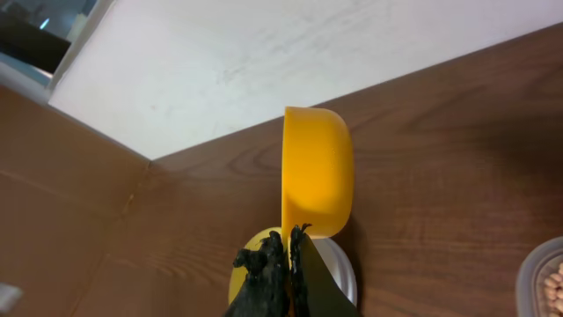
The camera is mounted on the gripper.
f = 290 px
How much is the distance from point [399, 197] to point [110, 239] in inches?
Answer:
approx. 37.0 inches
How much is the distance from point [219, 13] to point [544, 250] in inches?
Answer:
approx. 18.2 inches
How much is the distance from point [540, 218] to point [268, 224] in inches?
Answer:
approx. 13.6 inches
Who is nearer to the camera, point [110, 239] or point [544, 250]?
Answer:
point [544, 250]
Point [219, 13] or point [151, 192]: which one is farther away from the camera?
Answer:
point [151, 192]
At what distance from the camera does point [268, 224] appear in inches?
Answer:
approx. 18.9 inches
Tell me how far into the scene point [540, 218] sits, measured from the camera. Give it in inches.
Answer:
approx. 10.0 inches
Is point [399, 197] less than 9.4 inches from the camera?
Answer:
no
